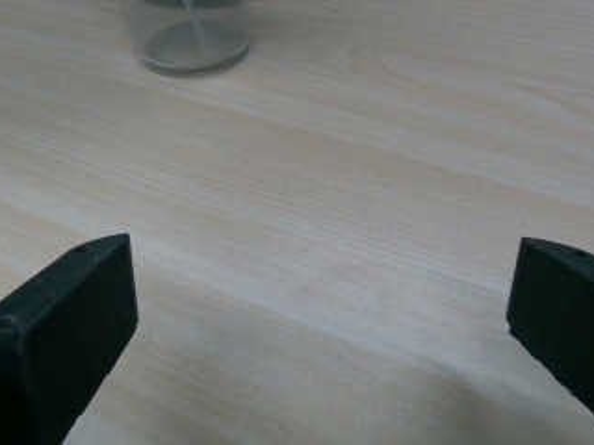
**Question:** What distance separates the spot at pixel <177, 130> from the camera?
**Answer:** Estimated at 17.0 centimetres.

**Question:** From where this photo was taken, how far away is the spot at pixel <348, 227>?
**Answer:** It's about 13.9 centimetres away.

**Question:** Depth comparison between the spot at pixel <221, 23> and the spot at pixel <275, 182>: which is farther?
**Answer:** The spot at pixel <221, 23>, by depth.

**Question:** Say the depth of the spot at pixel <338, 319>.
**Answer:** 11.7 centimetres or so.

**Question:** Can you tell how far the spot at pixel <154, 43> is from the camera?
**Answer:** About 18.4 centimetres from the camera.

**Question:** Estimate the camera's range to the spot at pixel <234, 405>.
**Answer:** The depth is 10.2 centimetres.

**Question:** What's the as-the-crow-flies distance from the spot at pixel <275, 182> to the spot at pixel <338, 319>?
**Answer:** Around 5.8 centimetres.

